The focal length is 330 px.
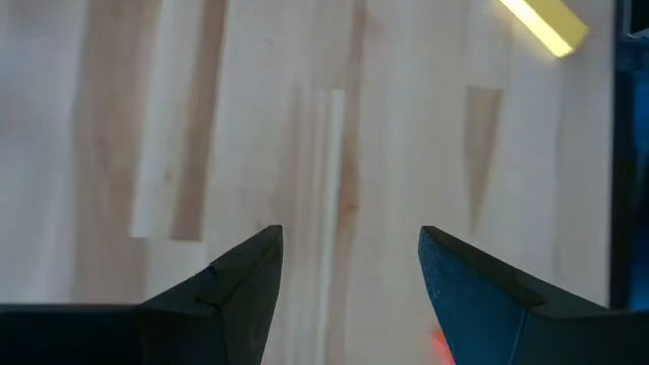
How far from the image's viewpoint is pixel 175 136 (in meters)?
0.22

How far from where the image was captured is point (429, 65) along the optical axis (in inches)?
9.90

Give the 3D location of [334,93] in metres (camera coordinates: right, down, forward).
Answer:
(0.005, -0.067, 0.238)

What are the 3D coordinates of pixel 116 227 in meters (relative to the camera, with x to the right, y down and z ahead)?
(-0.139, 0.028, 0.214)

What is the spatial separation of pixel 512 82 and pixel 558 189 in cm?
9.6

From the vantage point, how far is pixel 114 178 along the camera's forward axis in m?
0.21

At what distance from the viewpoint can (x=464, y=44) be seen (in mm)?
257

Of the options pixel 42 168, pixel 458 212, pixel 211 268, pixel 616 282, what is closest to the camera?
pixel 211 268

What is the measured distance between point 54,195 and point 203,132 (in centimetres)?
10.2

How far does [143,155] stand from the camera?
217mm

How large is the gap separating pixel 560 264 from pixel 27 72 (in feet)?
1.35

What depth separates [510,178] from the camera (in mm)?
262

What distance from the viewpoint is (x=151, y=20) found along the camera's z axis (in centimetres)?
22.0

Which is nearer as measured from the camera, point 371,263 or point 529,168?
point 371,263

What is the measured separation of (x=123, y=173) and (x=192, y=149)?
0.153ft

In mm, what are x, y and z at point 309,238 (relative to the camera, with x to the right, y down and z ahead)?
(-12, 38, 236)

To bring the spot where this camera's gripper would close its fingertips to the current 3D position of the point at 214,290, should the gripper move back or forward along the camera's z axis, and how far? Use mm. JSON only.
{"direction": "back", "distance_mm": 46}

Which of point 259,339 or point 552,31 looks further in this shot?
point 552,31

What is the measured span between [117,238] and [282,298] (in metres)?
0.12

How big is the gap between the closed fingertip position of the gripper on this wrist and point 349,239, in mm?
133

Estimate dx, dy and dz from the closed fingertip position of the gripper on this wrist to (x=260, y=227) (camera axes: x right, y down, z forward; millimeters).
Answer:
(-57, 10, 121)

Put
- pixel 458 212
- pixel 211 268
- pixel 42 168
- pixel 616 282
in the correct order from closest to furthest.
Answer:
pixel 211 268 < pixel 42 168 < pixel 458 212 < pixel 616 282

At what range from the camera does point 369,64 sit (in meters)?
0.24

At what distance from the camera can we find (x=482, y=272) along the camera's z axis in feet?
0.24

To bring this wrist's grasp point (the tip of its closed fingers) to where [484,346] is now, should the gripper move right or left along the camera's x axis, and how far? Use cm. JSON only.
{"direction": "right", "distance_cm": 2.5}

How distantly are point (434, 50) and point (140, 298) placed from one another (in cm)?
27.6

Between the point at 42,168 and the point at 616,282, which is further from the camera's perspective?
the point at 616,282
